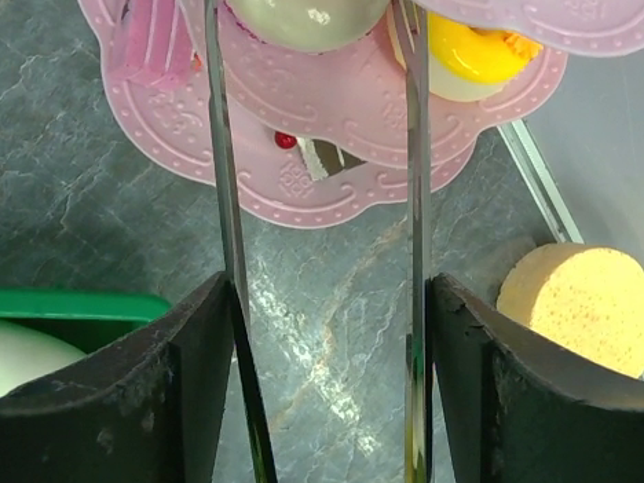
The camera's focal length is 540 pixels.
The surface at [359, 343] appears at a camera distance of 0.352 m.
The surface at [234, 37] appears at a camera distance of 0.204 m.
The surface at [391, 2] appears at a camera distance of 0.209 m.
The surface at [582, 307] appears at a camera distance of 0.348 m.
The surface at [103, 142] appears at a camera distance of 0.301 m.
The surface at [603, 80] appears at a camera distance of 0.328 m.
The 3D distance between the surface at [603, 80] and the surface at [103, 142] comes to 0.303 m.
